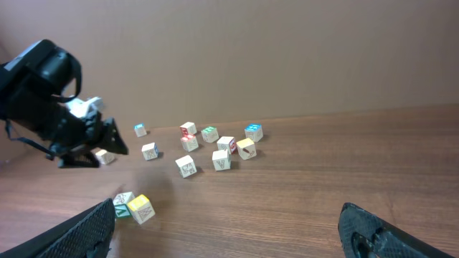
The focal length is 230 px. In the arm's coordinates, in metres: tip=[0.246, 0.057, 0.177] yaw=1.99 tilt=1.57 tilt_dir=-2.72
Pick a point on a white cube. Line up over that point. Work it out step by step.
White cube: at (185, 163)
Spot straight below the gripper: below the picture
Gap right in the picture ≈ -0.122 m
Gap up in the picture ≈ 0.314 m
Picture right, in the arm's axes = (cos(yaw), sin(yaw)) = (cos(1.99), sin(1.99)) = (-0.407, 0.913)
Picture up, in the arm's axes = (-sin(yaw), cos(yaw)) = (-0.913, -0.407)
Move = gap right × picture right + gap up × picture up = -0.122 × (-0.407, 0.913) + 0.314 × (-0.913, -0.407) = (-0.237, -0.239) m
Goal = tip + move = (0.246, 0.057) + (-0.237, -0.239) = (0.009, -0.182) m
Distance to move = √((-0.237)² + (-0.239)²) = 0.337 m
Already lined up (within 0.02 m)? 0.337 ≥ 0.02, so no
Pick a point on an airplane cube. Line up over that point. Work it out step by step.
Airplane cube: at (220, 155)
Spot straight below the gripper: below the picture
Gap right in the picture ≈ -0.051 m
Gap up in the picture ≈ 0.322 m
Picture right, in the arm's axes = (cos(yaw), sin(yaw)) = (cos(1.99), sin(1.99)) = (-0.407, 0.913)
Picture up, in the arm's axes = (-sin(yaw), cos(yaw)) = (-0.913, -0.407)
Move = gap right × picture right + gap up × picture up = -0.051 × (-0.407, 0.913) + 0.322 × (-0.913, -0.407) = (-0.273, -0.178) m
Goal = tip + move = (0.246, 0.057) + (-0.273, -0.178) = (-0.027, -0.121) m
Distance to move = √((-0.273)² + (-0.178)²) = 0.326 m
Already lined up (within 0.02 m)? 0.326 ≥ 0.02, so no
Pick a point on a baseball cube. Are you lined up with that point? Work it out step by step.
Baseball cube: at (246, 144)
Spot straight below the gripper: below the picture
Gap right in the picture ≈ 0.001 m
Gap up in the picture ≈ 0.347 m
Picture right, in the arm's axes = (cos(yaw), sin(yaw)) = (cos(1.99), sin(1.99)) = (-0.407, 0.913)
Picture up, in the arm's axes = (-sin(yaw), cos(yaw)) = (-0.913, -0.407)
Move = gap right × picture right + gap up × picture up = 0.001 × (-0.407, 0.913) + 0.347 × (-0.913, -0.407) = (-0.317, -0.140) m
Goal = tip + move = (0.246, 0.057) + (-0.317, -0.140) = (-0.071, -0.083) m
Distance to move = √((-0.317)² + (-0.140)²) = 0.347 m
Lined up (within 0.02 m)? 0.347 ≥ 0.02, so no
